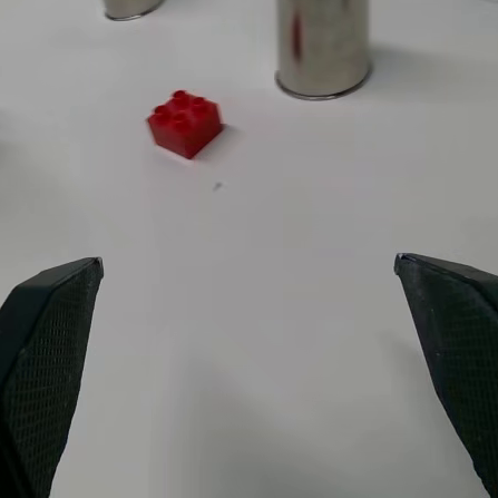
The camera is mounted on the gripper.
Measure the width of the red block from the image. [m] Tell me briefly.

Looks like 0.039 m.

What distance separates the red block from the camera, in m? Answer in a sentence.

I'd estimate 0.243 m.

